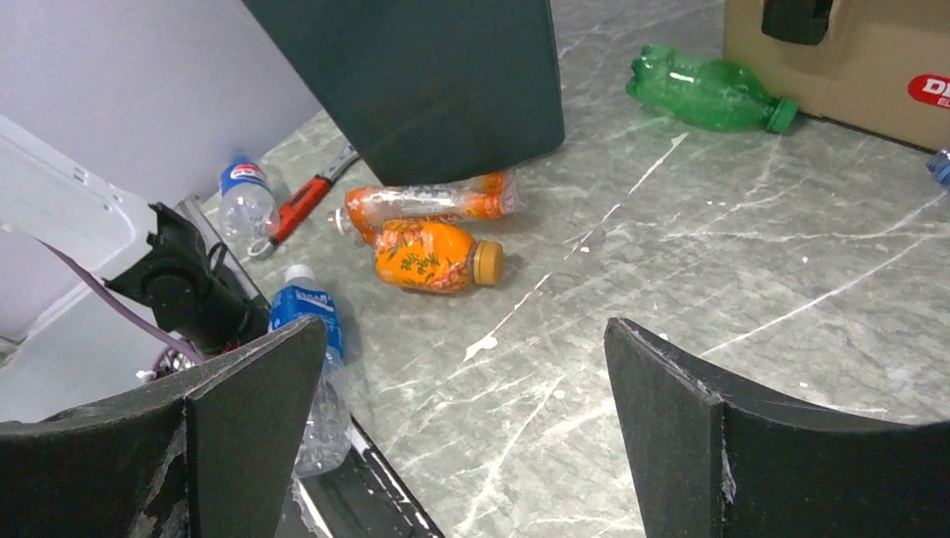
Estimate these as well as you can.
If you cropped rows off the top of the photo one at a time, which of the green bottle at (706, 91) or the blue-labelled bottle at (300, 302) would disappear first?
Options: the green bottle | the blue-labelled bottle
the green bottle

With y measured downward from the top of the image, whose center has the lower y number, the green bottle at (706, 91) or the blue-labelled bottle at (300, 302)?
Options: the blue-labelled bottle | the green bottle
the green bottle

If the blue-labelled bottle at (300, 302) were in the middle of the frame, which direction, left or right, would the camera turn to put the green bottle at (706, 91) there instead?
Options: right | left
right

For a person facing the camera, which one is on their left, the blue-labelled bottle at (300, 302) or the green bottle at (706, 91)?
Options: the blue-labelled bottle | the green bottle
the green bottle

